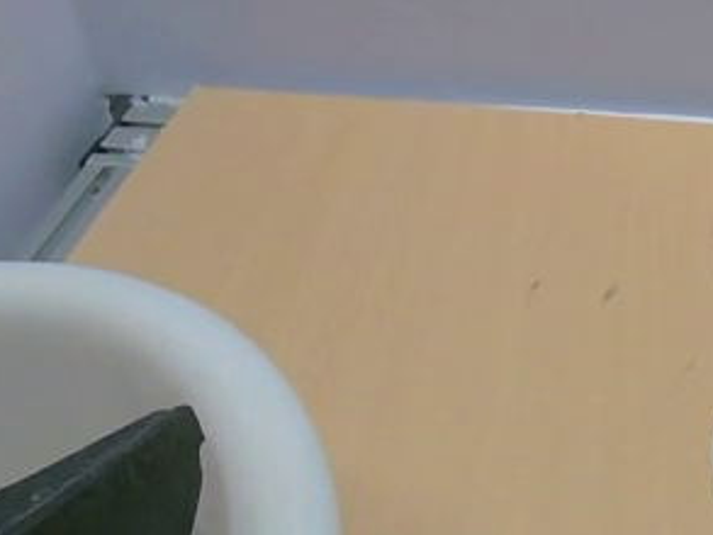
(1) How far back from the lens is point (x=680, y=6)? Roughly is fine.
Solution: 496 mm
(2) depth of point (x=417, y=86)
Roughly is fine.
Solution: 569 mm
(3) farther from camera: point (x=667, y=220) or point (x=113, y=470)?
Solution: point (x=667, y=220)
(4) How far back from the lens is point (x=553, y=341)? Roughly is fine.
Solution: 389 mm
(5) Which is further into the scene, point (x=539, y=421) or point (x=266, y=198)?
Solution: point (x=266, y=198)
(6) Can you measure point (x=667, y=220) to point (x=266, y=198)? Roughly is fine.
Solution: 199 mm
